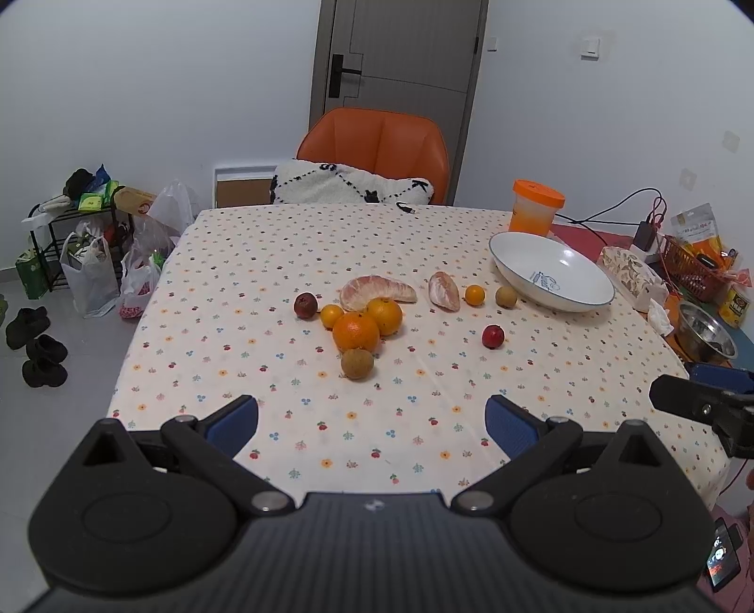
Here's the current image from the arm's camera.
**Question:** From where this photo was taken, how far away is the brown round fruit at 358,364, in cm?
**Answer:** I'd estimate 28.7 centimetres.

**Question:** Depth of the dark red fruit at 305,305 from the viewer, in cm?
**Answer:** 34.3 centimetres or so.

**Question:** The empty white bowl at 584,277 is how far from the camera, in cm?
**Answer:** Estimated at 47.6 centimetres.

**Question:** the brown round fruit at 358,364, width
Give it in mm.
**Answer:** Probably around 27 millimetres.

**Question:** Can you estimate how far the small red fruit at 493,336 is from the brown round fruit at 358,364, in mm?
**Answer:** Estimated: 146 millimetres.

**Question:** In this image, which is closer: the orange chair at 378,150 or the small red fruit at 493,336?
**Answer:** Closer: the small red fruit

